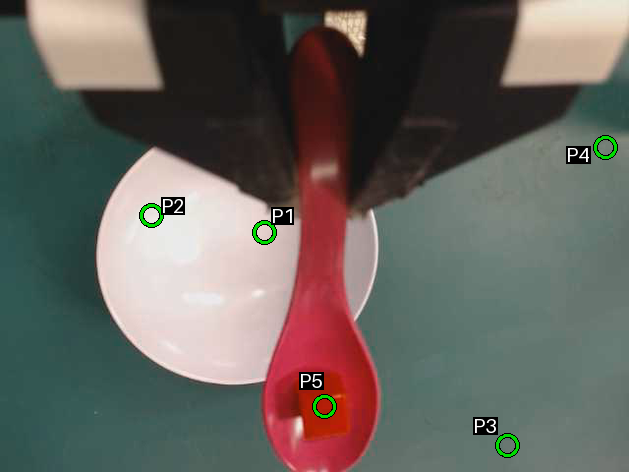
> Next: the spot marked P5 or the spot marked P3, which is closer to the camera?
spot marked P5
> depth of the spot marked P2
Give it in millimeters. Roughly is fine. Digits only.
366
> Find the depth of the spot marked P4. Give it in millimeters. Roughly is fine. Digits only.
443
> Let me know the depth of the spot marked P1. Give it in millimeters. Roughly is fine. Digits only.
404
